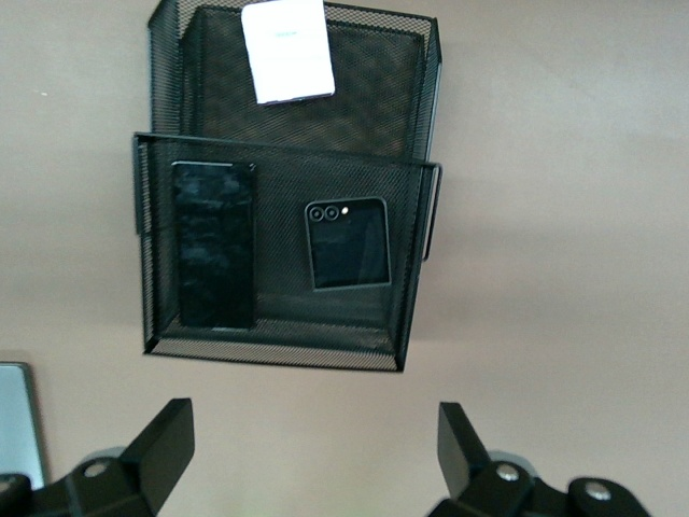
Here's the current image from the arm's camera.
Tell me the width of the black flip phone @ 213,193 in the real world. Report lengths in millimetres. About 68 mm
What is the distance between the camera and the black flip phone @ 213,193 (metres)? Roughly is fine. About 0.36 m
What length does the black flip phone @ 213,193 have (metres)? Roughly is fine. About 0.15 m
